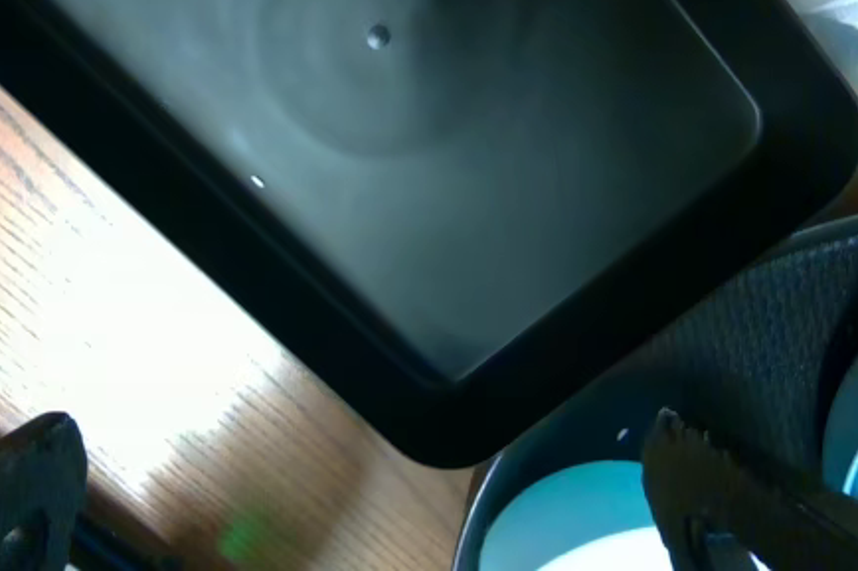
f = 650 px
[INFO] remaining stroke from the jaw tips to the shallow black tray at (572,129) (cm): 15.6
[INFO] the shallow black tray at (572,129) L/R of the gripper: right
